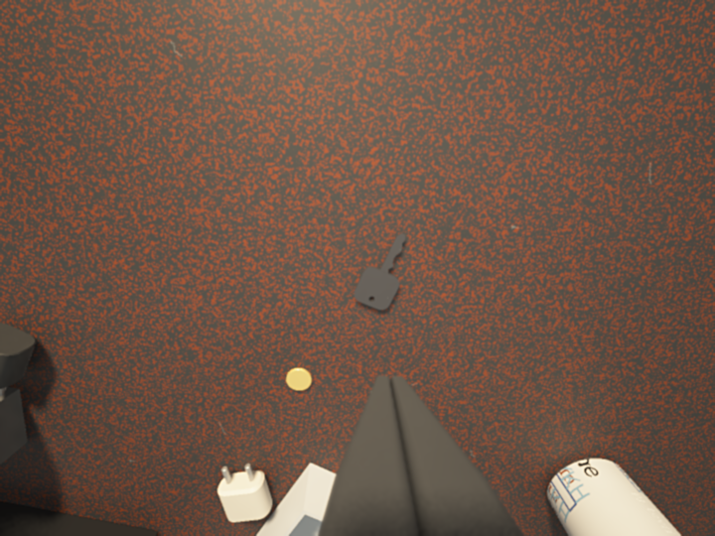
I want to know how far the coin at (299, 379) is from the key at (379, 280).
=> roughly 9.9 centimetres
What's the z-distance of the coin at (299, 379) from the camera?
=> roughly 23.4 centimetres
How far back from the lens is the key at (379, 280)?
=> roughly 20.9 centimetres
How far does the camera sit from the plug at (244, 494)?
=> roughly 24.6 centimetres
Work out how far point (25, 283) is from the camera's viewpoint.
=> roughly 21.1 centimetres
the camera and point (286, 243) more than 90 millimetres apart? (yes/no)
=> yes
